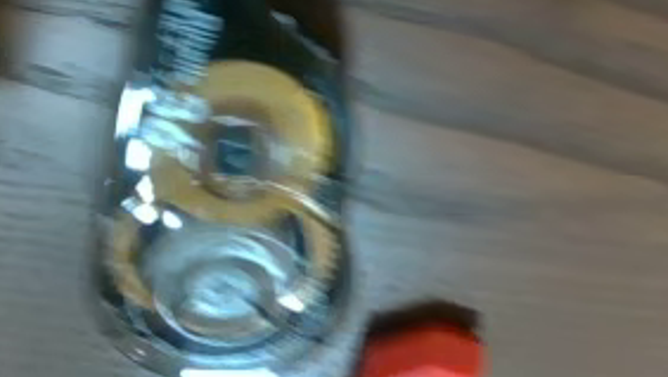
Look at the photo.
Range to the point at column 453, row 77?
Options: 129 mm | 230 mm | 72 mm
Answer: 129 mm
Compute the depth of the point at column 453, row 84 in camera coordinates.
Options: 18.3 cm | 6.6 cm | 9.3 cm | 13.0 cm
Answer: 13.0 cm
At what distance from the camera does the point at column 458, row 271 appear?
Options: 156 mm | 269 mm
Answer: 156 mm
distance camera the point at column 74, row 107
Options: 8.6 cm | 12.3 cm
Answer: 12.3 cm
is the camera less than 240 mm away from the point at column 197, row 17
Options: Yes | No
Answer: Yes
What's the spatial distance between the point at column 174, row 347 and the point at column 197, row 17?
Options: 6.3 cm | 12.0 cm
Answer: 6.3 cm
